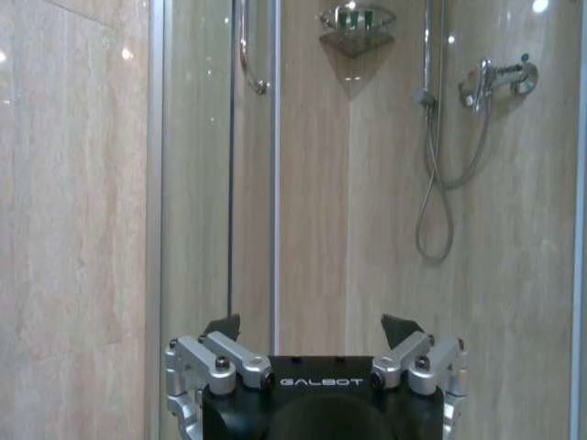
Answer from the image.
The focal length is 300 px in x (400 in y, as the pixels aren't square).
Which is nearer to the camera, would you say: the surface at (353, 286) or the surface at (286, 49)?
The surface at (286, 49).

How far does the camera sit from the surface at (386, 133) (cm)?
Around 124.1 centimetres.

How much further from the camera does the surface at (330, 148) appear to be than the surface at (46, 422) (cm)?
Around 62.6 centimetres.

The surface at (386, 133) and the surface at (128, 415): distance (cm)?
Around 114.7 centimetres.

